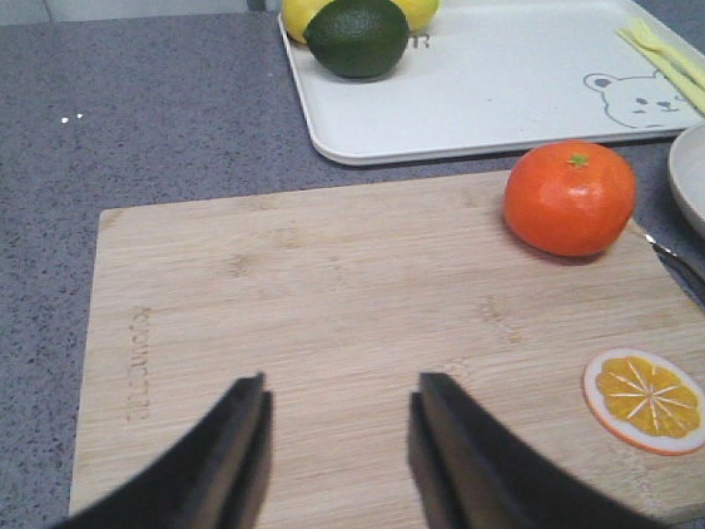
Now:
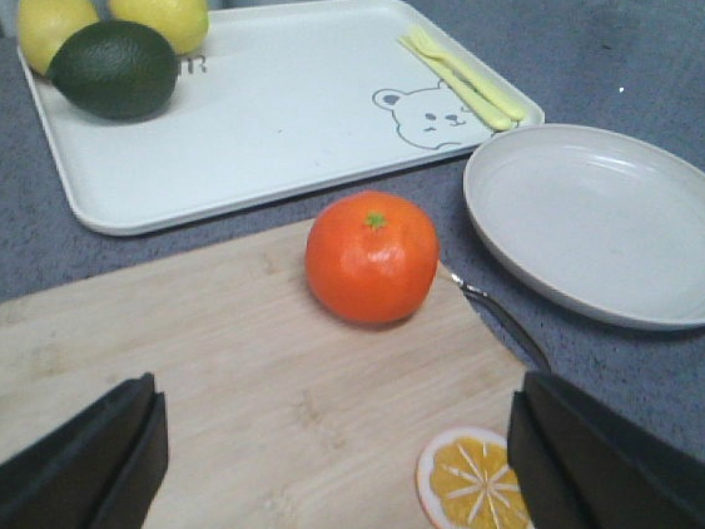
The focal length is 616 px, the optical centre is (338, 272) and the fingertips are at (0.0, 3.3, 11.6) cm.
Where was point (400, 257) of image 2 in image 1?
[597, 194]
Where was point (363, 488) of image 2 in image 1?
[533, 373]
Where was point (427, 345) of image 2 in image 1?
[610, 283]
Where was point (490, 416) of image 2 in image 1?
[664, 348]
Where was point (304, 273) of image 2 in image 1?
[499, 209]
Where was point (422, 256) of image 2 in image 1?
[619, 198]
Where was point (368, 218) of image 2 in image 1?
[572, 158]
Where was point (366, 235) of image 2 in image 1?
[567, 171]
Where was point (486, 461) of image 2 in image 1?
[653, 379]
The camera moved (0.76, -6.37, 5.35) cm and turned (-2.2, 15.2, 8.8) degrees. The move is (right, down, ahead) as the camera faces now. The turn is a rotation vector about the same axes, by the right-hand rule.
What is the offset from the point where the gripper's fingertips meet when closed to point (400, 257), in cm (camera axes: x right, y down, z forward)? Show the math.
In image 1: (597, 194)
Lens distortion: small
With the camera's turn undone = (597, 194) rotated by (2.2, -15.2, -8.8) degrees = (406, 152)
Parallax in y = 152 - 257 = -105 px
Pixels from centre = 152 - 272 = -120 px
Depth = (focal length * move down - pixels from centre * move ahead) / parallax = (616 * (-6.37) - (-120) * 5.35) / (-105) = (-3923.92 - (-642)) / (-105) = -3281.92 / (-105) = 31.3 cm
Right of the camera = (x - centre x) * depth / focal length = (400 - 338) * 31.3 / 616 = 3.2 cm
Down from the camera = (y - centre y) * depth / focal length = (257 - 272) * 31.3 / 616 = -0.8 cm
From the fingertips = (right, down, depth) - fingertips = (3.2, -0.8, 31.3) - (0.0, 3.3, 11.6) = (3.2, -4.1, 19.7) cm
Between the fingers? no
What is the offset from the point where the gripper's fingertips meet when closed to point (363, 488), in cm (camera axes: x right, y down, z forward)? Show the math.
In image 1: (533, 373)
Lens distortion: small
With the camera's turn undone = (533, 373) rotated by (2.2, -15.2, -8.8) degrees = (374, 327)
Parallax in y = 327 - 488 = -161 px
Pixels from centre = 327 - 272 = 55 px
Depth = (focal length * move down - pixels from centre * move ahead) / parallax = (616 * (-6.37) - 55 * 5.35) / (-161) = (-3923.92 - 294.25) / (-161) = -4218.17 / (-161) = 26.2 cm
Right of the camera = (x - centre x) * depth / focal length = (363 - 338) * 26.2 / 616 = 1.1 cm
Down from the camera = (y - centre y) * depth / focal length = (488 - 272) * 26.2 / 616 = 9.2 cm
From the fingertips = (right, down, depth) - fingertips = (1.1, 9.2, 26.2) - (0.0, 3.3, 11.6) = (1.1, 5.9, 14.6) cm
Between the fingers? no
